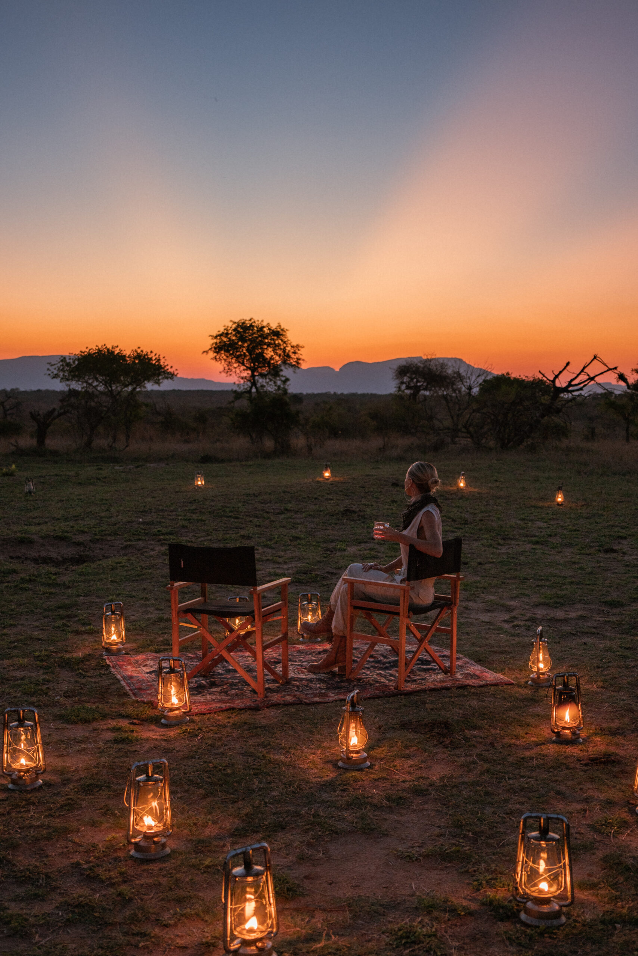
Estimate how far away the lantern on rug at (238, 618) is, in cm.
594.5
